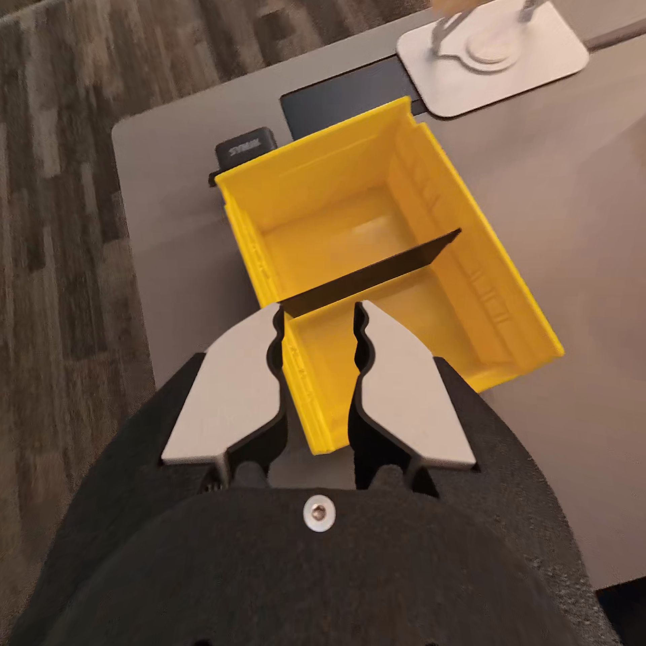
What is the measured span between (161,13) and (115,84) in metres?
0.515

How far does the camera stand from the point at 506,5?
0.398 metres

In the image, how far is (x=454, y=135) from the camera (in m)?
0.373

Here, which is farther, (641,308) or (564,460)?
(641,308)

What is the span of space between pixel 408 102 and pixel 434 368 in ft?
0.996

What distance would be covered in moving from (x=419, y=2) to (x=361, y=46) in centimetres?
153.5

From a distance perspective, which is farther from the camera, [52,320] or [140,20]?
[140,20]

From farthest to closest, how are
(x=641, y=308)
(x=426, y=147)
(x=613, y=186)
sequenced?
(x=613, y=186) > (x=641, y=308) > (x=426, y=147)

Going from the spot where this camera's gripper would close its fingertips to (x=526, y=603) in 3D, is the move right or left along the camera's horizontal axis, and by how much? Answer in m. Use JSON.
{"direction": "right", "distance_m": 0.031}

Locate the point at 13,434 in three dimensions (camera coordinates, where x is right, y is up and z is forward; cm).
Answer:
(-127.3, -46.0, 111.5)

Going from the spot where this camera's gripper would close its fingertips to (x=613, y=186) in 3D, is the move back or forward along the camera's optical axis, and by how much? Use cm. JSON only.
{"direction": "forward", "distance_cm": 19.2}

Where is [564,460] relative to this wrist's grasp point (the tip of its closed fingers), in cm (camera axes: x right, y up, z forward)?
(25.4, -15.2, 14.0)

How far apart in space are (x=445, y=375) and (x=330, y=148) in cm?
28.7

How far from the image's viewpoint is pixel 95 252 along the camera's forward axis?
1255 millimetres

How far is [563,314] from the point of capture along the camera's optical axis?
31.3 centimetres

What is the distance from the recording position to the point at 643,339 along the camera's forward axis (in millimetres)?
299

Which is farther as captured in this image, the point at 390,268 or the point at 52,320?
the point at 52,320

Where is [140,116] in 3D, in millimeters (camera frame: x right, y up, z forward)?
(-292, 331, 434)

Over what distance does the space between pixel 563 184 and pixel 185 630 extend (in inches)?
19.53

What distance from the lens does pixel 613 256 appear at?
32.0 cm

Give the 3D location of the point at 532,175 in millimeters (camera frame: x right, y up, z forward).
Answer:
(271, 191, 350)

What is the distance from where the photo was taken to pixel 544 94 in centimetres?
37.1

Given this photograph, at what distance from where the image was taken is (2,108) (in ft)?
5.002

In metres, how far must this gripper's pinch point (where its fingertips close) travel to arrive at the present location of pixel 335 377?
0.193

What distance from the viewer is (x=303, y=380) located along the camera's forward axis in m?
0.270

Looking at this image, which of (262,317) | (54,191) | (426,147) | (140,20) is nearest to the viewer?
(262,317)

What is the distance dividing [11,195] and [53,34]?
108.6cm
